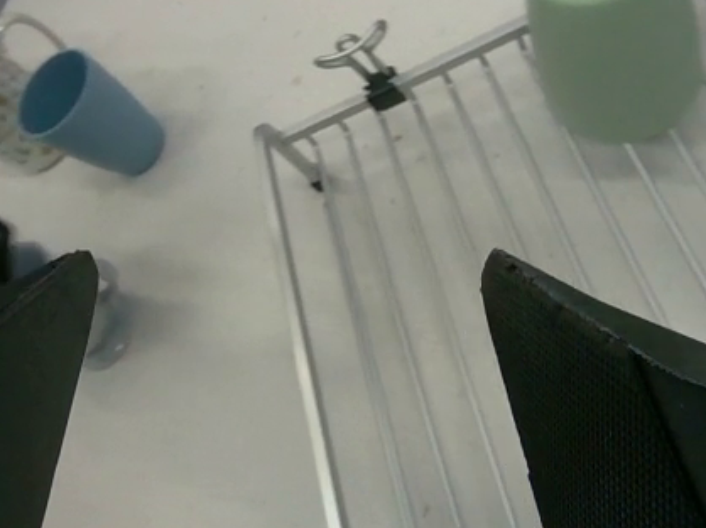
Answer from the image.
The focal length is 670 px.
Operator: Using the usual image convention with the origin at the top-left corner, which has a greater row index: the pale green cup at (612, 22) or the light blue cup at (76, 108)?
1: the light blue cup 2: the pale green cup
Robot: 1
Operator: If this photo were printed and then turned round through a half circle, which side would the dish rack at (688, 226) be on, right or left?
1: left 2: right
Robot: 1
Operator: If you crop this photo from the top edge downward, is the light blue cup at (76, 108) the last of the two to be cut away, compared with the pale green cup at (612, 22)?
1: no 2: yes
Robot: 2
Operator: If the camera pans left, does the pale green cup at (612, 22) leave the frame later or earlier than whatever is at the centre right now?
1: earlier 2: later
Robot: 1
